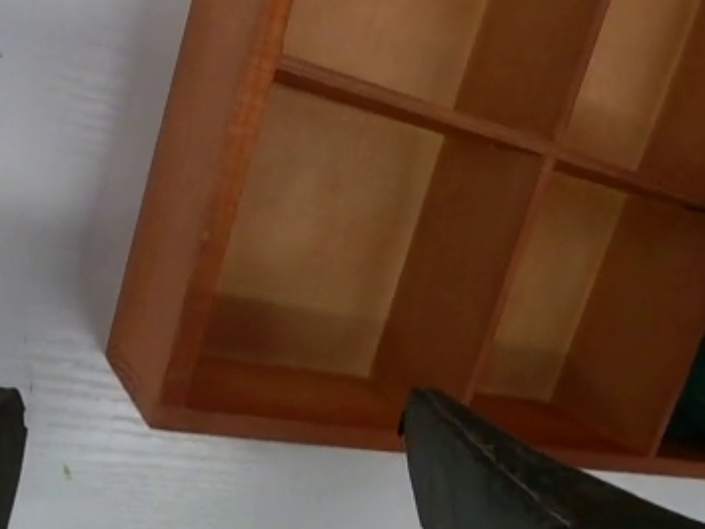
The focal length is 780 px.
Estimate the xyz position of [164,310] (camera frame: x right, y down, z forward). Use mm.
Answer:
(-44, 11, 179)

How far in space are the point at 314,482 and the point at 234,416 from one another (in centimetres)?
8.6

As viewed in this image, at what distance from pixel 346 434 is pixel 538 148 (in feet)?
0.293

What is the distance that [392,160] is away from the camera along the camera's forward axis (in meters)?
0.242

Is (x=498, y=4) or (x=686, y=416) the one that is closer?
(x=498, y=4)

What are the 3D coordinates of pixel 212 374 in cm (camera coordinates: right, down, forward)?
(-3.8, 3.0, 21.1)

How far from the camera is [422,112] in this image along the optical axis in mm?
195

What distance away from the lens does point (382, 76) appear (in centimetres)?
23.4

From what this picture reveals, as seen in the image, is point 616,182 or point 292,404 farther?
point 616,182

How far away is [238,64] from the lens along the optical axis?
0.557 ft

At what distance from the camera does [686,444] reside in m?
0.286

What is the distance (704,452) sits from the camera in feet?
0.941

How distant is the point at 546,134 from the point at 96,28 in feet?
0.391

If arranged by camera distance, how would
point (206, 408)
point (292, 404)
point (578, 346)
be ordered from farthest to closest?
point (578, 346)
point (292, 404)
point (206, 408)

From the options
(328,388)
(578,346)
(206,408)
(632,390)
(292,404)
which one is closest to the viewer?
(206,408)

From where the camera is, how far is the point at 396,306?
0.252 meters

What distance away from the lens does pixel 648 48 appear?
28.1 centimetres

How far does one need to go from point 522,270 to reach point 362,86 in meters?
0.117

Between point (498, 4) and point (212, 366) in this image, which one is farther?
point (498, 4)

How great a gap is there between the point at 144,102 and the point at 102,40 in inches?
0.73

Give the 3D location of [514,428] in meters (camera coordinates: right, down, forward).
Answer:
(0.050, 0.052, 0.253)

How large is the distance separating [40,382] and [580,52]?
0.168 m

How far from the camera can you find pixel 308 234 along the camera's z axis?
23.4cm
